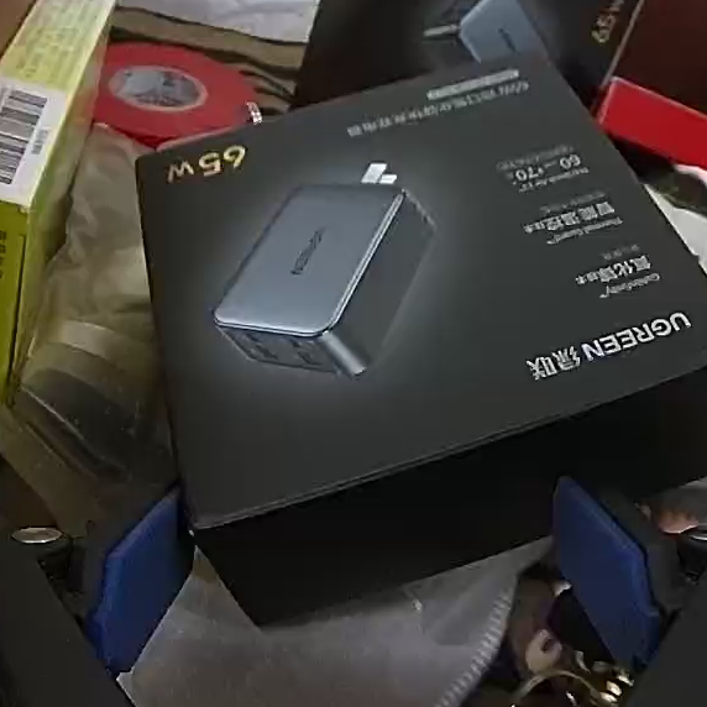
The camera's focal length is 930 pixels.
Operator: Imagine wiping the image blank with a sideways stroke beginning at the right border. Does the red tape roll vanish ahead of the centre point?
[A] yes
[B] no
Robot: B
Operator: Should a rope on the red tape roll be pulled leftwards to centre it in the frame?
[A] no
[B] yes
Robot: A
